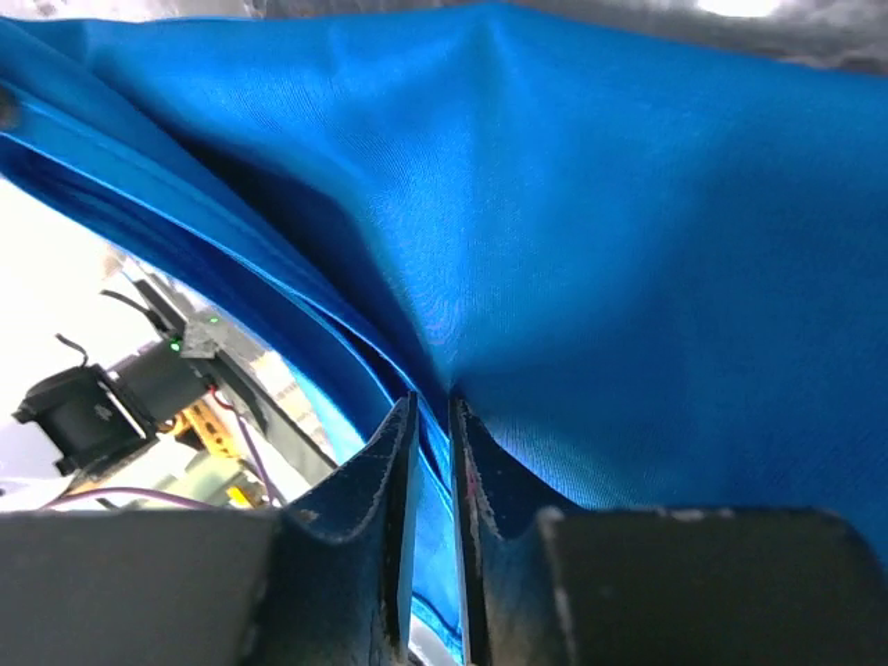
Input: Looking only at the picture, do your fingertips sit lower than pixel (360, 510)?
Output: no
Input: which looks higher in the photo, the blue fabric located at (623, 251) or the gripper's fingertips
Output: the blue fabric located at (623, 251)
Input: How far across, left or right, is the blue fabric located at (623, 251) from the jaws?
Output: 27 mm right
